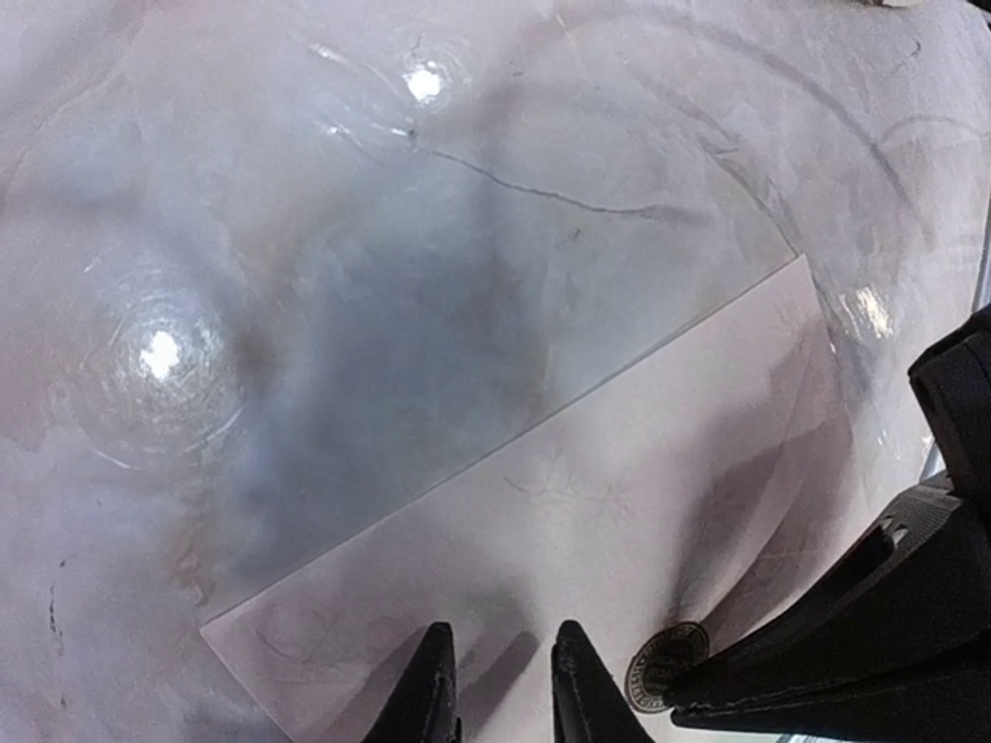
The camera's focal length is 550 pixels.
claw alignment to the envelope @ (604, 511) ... 2.1cm right, 1.4cm up
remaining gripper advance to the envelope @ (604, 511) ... 2.2cm
